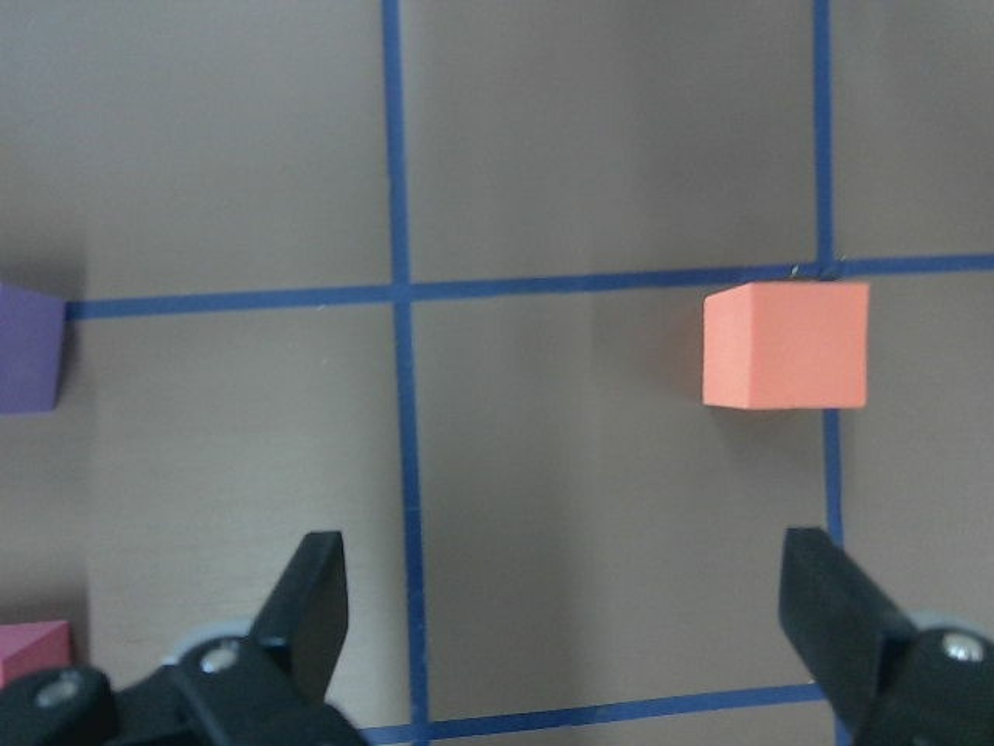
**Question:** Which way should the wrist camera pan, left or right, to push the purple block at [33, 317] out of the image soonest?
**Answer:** right

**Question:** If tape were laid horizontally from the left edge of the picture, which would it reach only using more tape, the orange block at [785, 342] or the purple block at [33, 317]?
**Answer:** the orange block

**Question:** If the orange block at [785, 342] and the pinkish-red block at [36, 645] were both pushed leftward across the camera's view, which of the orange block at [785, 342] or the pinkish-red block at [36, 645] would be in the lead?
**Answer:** the pinkish-red block

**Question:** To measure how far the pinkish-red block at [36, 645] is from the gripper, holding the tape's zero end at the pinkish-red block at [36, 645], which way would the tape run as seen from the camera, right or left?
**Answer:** right

